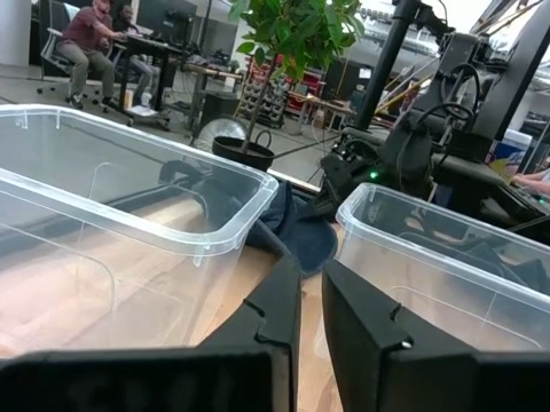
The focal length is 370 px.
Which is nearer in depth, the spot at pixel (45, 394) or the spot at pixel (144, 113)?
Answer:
spot at pixel (45, 394)
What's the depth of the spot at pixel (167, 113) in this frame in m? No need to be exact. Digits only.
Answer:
3.8
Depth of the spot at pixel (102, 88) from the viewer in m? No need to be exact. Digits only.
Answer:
3.7
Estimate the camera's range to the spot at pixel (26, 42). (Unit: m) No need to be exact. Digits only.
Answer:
4.1
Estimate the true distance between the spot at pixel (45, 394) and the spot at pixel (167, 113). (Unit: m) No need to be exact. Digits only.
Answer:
4.0
